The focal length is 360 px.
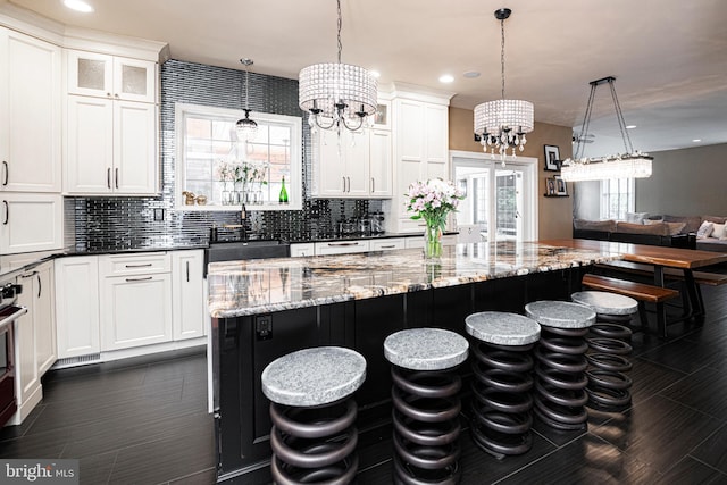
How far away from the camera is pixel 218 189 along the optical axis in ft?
13.1

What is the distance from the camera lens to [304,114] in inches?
171

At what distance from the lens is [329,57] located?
3.63 meters

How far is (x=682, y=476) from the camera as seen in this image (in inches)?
66.5

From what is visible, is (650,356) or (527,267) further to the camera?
(650,356)

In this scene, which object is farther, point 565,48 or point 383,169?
point 383,169

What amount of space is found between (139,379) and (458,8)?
12.2ft

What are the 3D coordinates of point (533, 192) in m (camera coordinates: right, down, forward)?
(2.90, -0.85, 6.16)

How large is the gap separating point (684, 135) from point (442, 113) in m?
6.63

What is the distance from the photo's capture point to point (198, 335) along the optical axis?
3.45 meters

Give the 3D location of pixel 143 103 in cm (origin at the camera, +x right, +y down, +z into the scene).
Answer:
(-200, -126, 329)

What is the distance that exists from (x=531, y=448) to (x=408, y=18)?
120 inches

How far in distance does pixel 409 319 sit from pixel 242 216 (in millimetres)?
2559

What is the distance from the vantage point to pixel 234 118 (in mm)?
3967

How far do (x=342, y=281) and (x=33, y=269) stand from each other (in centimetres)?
228

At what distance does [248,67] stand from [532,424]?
4.05 metres

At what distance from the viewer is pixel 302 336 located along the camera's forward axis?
175cm

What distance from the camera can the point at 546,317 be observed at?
1.99 metres

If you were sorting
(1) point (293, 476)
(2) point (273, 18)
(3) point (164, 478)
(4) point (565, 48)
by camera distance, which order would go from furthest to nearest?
1. (4) point (565, 48)
2. (2) point (273, 18)
3. (3) point (164, 478)
4. (1) point (293, 476)

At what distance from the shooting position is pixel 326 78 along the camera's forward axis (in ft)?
7.04

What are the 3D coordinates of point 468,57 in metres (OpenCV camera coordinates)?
(1.05, -1.86, 3.62)

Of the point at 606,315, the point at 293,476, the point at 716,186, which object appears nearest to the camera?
the point at 293,476
